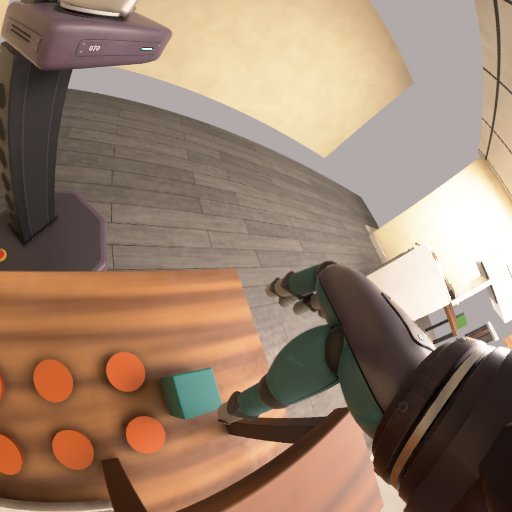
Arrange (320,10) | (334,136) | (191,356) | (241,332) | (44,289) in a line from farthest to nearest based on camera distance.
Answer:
(334,136) → (320,10) → (241,332) → (191,356) → (44,289)

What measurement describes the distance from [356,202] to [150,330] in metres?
5.004

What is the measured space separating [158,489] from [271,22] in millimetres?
3568

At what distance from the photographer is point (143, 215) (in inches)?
49.82

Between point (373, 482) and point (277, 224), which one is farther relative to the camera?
point (277, 224)

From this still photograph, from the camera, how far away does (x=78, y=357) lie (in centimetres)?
17.7

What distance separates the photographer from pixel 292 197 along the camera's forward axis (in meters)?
2.610

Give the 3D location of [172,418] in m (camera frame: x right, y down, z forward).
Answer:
(-0.092, 0.178, 0.206)

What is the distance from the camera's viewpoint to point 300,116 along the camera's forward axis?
11.611ft

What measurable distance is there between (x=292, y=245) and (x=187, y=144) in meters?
1.311

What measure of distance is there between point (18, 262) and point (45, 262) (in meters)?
0.111

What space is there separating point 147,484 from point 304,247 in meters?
2.175

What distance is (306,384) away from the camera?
0.297 feet

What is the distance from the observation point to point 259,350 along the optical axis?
328 mm

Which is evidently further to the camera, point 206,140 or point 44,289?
point 206,140

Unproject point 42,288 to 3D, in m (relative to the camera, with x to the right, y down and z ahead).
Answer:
(-0.231, 0.035, 0.180)

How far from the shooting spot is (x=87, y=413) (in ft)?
0.504

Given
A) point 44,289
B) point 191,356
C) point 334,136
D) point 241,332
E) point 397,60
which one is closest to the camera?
point 44,289

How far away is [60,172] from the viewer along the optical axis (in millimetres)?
990

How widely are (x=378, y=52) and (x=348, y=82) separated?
803mm

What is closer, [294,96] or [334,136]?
[294,96]

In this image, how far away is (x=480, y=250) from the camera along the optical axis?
2.470m

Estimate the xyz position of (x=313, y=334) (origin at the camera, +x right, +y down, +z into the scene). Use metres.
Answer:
(0.025, 0.034, 0.096)
